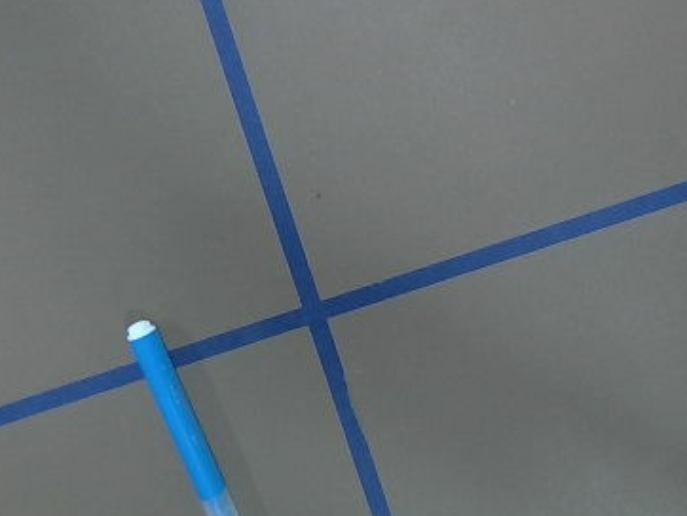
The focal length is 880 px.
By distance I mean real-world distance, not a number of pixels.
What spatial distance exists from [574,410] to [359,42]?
0.728 feet

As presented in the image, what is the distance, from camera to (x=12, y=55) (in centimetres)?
43.2

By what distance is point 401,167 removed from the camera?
442mm

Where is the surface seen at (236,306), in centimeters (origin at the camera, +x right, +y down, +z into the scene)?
(-5.5, 2.5, 45.4)

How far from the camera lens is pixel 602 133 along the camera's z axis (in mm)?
440

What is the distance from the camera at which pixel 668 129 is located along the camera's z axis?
1.441ft

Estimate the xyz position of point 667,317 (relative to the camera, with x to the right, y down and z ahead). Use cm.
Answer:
(16.8, 3.1, 45.6)

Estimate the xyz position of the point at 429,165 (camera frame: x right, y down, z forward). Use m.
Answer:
(0.044, -0.047, 0.442)

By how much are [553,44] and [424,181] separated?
0.094 metres

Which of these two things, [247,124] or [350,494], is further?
[350,494]

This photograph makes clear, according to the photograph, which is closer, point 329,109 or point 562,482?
point 329,109

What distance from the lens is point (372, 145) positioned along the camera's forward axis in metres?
0.440

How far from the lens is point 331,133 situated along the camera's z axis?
0.439 meters

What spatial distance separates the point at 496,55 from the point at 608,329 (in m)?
0.153

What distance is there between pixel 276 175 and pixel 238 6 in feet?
0.281

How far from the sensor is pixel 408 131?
0.439 meters

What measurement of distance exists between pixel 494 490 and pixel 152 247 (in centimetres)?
22.1

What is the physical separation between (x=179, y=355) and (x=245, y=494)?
83mm

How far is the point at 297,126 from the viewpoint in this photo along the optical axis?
438 millimetres

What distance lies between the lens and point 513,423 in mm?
466

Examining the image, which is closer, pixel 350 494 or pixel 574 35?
pixel 574 35
